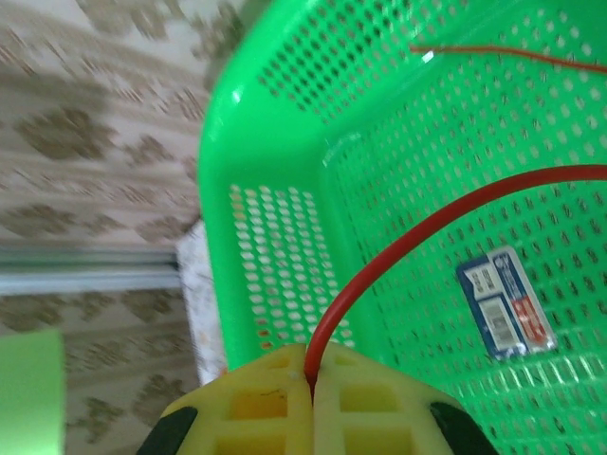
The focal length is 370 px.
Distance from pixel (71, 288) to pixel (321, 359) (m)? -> 0.489 m.
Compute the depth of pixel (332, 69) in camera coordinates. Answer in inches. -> 9.5 in.
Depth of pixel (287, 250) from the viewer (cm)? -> 25.6 cm.
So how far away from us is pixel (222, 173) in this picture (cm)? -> 25.4 cm.
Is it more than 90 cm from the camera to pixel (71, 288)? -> No.
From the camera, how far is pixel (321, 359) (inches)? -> 3.1 in.
